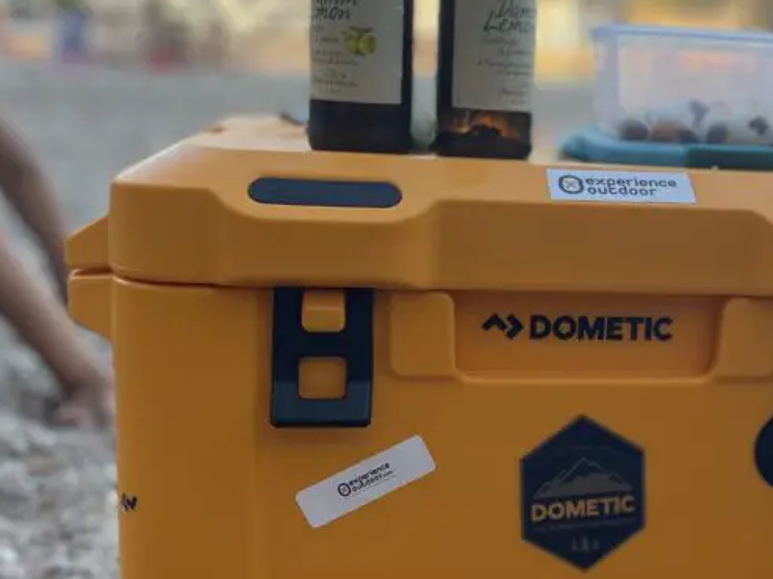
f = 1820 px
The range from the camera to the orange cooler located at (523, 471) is 107.0 cm.
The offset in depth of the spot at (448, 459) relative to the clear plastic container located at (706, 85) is -18.5 cm.
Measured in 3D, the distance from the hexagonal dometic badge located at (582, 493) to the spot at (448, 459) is 8.4 cm.
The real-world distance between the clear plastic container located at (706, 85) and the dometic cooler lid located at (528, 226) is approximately 25.5 cm.
